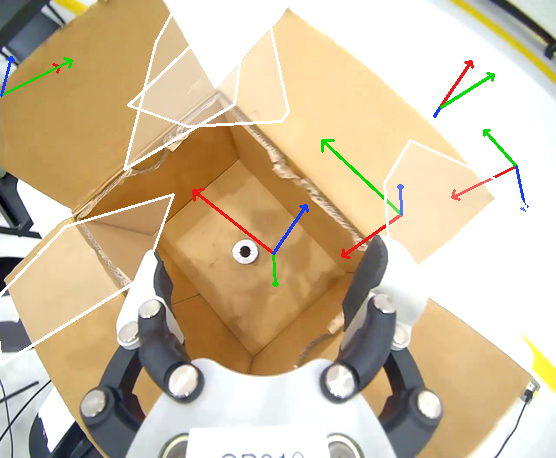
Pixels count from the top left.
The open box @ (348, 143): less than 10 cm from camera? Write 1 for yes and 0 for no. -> 0
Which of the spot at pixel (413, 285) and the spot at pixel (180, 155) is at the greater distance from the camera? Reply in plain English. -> Comparing how far the spot at pixel (413, 285) and the spot at pixel (180, 155) are from the camera, the farther is the spot at pixel (180, 155).
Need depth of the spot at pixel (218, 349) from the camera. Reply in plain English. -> The z-distance from the camera to the spot at pixel (218, 349) is 28.5 cm.
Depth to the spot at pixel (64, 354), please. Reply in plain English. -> The spot at pixel (64, 354) appears at a camera distance of 20.4 cm.
